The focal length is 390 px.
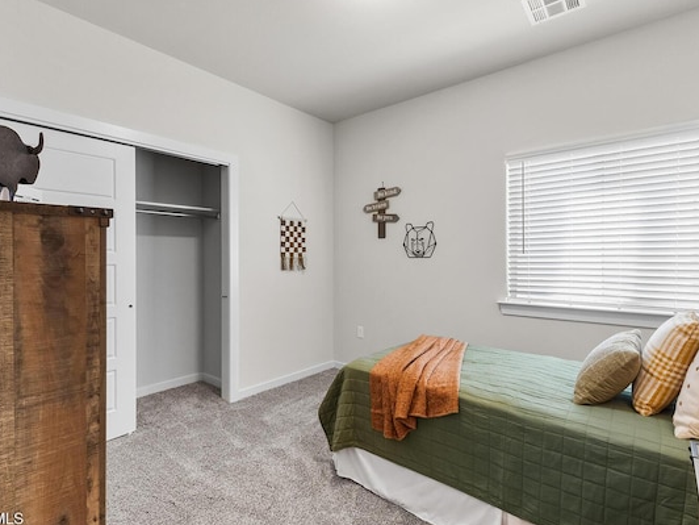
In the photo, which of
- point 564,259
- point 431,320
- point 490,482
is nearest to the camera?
point 490,482

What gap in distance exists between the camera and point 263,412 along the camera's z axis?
10.5ft

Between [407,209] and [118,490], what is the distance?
3.03m

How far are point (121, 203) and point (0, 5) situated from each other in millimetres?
1235

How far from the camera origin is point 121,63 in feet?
9.00

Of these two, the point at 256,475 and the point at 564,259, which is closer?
the point at 256,475

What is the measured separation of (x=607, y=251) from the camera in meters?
2.70

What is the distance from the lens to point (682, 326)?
1546mm

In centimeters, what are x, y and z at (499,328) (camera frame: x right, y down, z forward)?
(125, 54, 318)

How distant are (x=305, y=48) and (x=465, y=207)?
5.93 feet

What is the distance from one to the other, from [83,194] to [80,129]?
0.41 m

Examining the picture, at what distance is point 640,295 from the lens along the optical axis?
2569mm

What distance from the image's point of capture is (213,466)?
240 cm

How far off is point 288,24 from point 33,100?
1632 millimetres

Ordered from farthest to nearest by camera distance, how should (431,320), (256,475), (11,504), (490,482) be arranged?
(431,320), (256,475), (490,482), (11,504)

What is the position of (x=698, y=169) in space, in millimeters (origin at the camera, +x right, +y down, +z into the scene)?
(2171, -581, 2377)

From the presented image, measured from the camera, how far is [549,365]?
86.7 inches

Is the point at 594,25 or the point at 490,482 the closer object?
the point at 490,482

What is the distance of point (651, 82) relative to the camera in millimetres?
2496

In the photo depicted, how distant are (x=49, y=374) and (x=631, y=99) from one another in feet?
11.1

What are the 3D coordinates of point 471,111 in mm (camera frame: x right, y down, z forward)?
(1052, -1306, 3322)

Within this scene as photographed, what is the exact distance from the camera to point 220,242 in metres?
3.82
